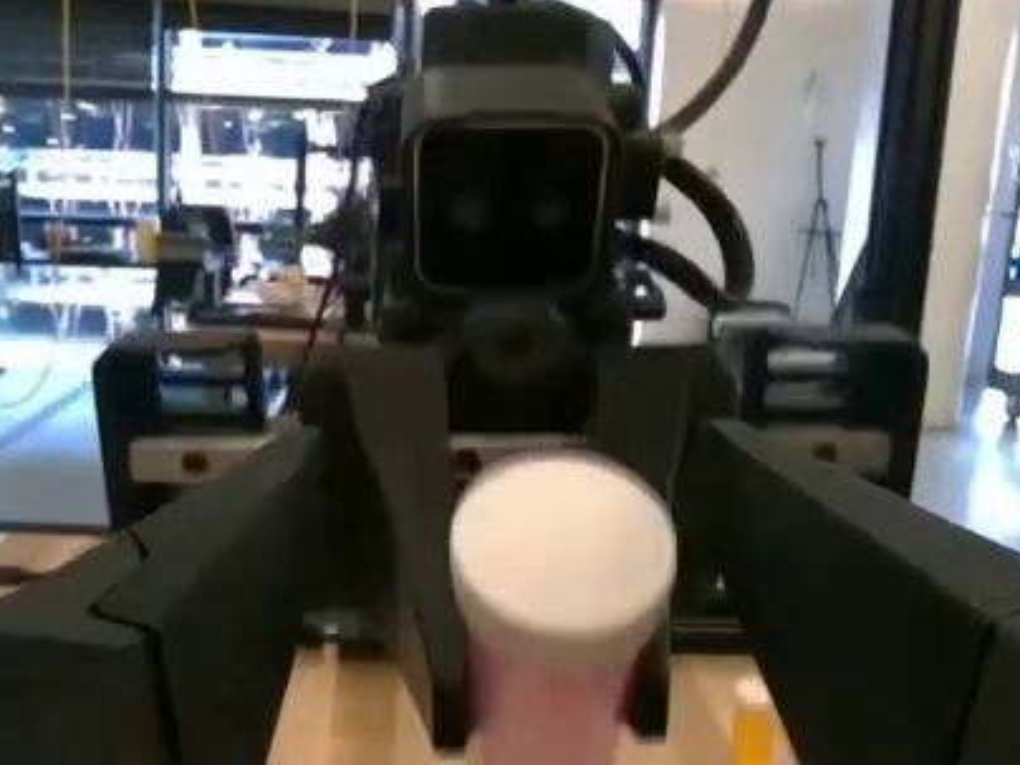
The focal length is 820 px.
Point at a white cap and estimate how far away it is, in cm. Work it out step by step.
Pixel: (561, 523)
Endpoints: (453, 559), (675, 559)
Span in the image = 675 − 453 = 222 px
Real span ≈ 2.5 cm
Depth = focal length × real span / span in the image = 820 × 2.5 / 222 = 9.2 cm
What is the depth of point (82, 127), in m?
4.212
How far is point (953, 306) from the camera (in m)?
4.140
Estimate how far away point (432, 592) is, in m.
0.123
